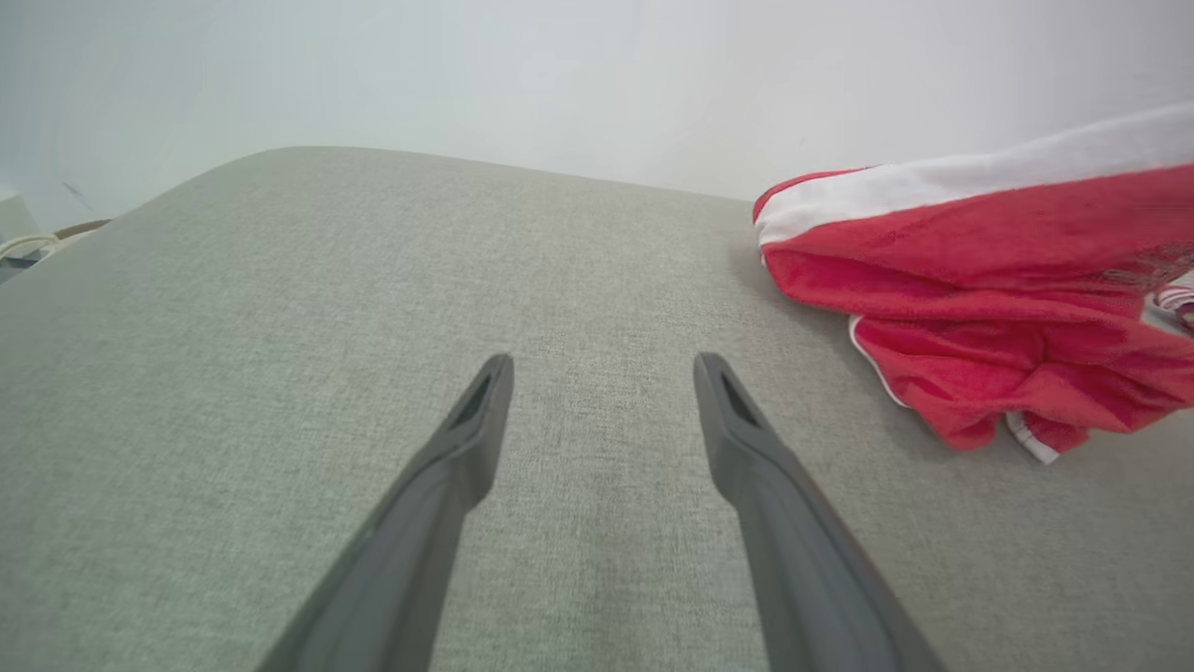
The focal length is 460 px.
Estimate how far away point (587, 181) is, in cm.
38.8
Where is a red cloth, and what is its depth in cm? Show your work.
Pixel: (996, 281)
Edge pixels: (974, 158), (974, 447)
Size in the image = 447 − 158 = 289 px
Actual size ≈ 11.9 cm
Depth = focal length × actual size / size in the image = 460 × 11.9 / 289 = 18.9 cm
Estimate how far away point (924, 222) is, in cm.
18.4
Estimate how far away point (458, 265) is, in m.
0.245
